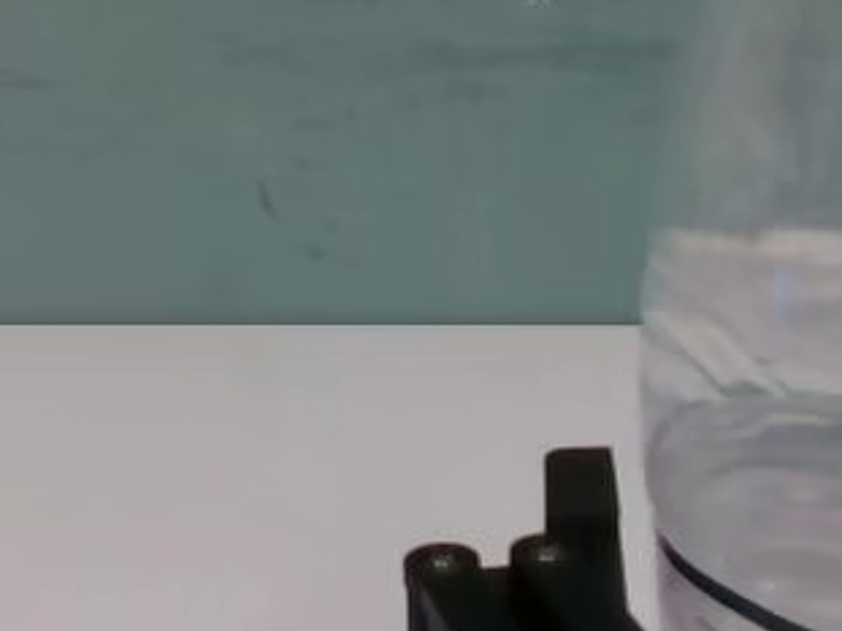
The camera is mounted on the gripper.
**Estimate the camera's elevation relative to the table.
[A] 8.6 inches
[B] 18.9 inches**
[A] 8.6 inches

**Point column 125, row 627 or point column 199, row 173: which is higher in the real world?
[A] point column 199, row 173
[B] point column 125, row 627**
[A] point column 199, row 173

